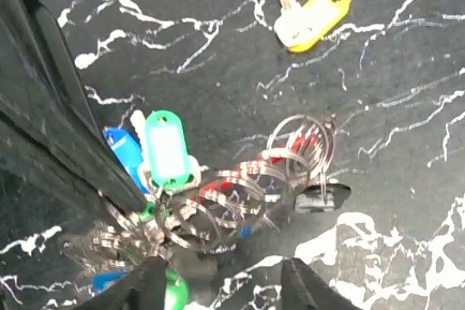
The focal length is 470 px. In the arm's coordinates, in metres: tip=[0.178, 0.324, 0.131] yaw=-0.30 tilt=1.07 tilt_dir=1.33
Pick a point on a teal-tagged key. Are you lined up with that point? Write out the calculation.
Teal-tagged key: at (166, 147)
Where the gripper would land if lowered straight down: (251, 281)
Error right in the image ≈ -0.048 m
Error up in the image ≈ 0.078 m
Image right, in the arm's axes = (cos(yaw), sin(yaw)) = (cos(-0.30), sin(-0.30)) = (0.955, -0.296)
Image up, in the arm's axes = (-sin(yaw), cos(yaw)) = (0.296, 0.955)
Move = error right × image right + error up × image up = -0.048 × (0.955, -0.296) + 0.078 × (0.296, 0.955) = (-0.023, 0.089) m
New position = tip + move = (0.178, 0.324) + (-0.023, 0.089) = (0.155, 0.413) m
Length of the move = √((-0.023)² + 0.089²) = 0.092 m
Lined up (within 0.02 m)? 0.092 ≥ 0.02, so no
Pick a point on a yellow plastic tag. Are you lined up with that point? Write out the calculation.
Yellow plastic tag: at (328, 5)
Where the gripper would land if lowered straight down: (251, 281)
Error right in the image ≈ 0.048 m
Error up in the image ≈ 0.162 m
Image right, in the arm's axes = (cos(yaw), sin(yaw)) = (cos(-0.30), sin(-0.30)) = (0.955, -0.296)
Image up, in the arm's axes = (-sin(yaw), cos(yaw)) = (0.296, 0.955)
Move = error right × image right + error up × image up = 0.048 × (0.955, -0.296) + 0.162 × (0.296, 0.955) = (0.094, 0.141) m
New position = tip + move = (0.178, 0.324) + (0.094, 0.141) = (0.272, 0.465) m
Length of the move = √(0.094² + 0.141²) = 0.169 m
Lined up (within 0.02 m)? 0.169 ≥ 0.02, so no
